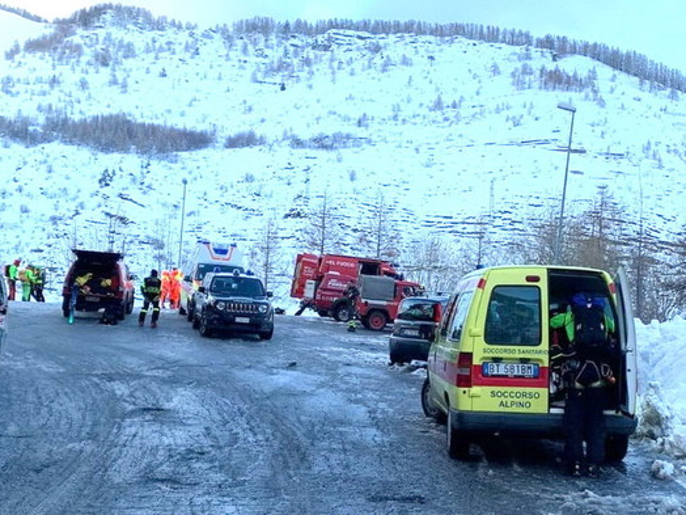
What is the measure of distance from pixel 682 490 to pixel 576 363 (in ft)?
4.92

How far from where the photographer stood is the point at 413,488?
295 inches

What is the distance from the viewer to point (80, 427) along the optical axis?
32.5 feet

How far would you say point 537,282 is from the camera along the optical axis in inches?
331

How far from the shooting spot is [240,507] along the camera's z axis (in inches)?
263

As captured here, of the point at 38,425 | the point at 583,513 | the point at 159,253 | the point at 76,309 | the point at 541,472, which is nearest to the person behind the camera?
the point at 583,513

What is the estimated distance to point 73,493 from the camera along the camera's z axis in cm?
698

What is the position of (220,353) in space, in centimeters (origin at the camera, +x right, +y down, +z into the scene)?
(-284, 222, 1969)

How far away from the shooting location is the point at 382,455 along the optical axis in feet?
29.3

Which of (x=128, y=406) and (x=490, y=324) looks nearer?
(x=490, y=324)

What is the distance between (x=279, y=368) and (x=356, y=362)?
9.51 feet

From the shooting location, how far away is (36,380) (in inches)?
543

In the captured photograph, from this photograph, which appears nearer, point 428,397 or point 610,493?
point 610,493

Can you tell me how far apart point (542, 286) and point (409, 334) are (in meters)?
10.2

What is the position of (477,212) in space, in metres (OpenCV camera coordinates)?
(11.96, -3.97, 74.46)

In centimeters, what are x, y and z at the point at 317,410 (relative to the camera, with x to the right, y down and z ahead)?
(-36, 214, 1180)

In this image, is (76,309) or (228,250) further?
(228,250)

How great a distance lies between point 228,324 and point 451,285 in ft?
117

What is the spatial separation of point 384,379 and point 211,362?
12.4 feet

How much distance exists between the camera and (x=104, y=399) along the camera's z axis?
12.1 metres

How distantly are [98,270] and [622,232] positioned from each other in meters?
42.3

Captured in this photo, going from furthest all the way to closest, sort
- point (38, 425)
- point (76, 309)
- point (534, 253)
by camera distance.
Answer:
point (534, 253), point (76, 309), point (38, 425)

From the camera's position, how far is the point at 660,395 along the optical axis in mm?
10672
